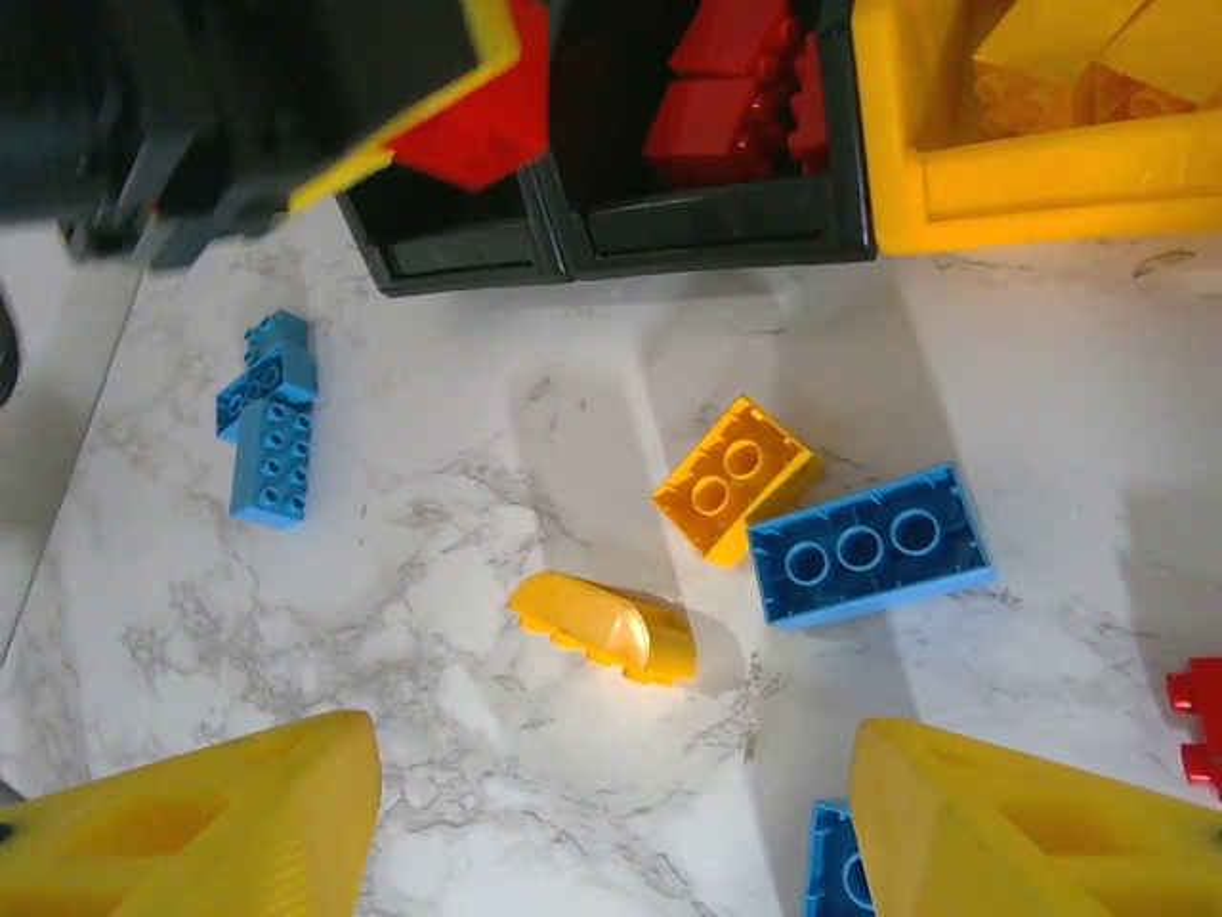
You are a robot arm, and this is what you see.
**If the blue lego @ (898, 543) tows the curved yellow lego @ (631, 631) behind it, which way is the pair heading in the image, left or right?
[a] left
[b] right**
b

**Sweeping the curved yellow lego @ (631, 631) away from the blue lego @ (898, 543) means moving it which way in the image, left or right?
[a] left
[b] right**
a

